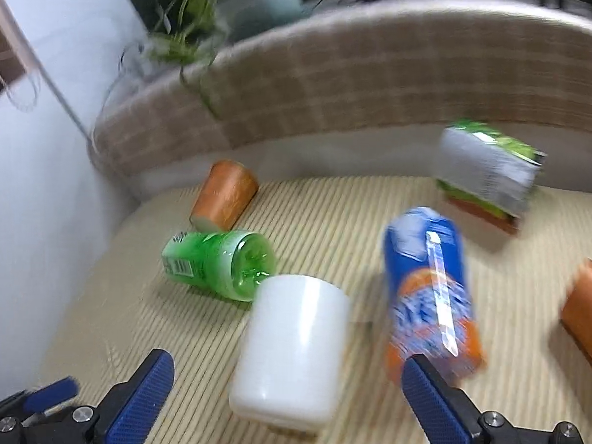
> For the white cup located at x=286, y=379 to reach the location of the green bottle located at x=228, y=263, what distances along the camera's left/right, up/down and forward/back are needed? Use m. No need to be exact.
Left by 0.05 meters, up by 0.07 meters and forward by 0.09 meters.
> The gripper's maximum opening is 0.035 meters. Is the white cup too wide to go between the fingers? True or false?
True.
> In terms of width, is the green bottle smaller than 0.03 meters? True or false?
False.
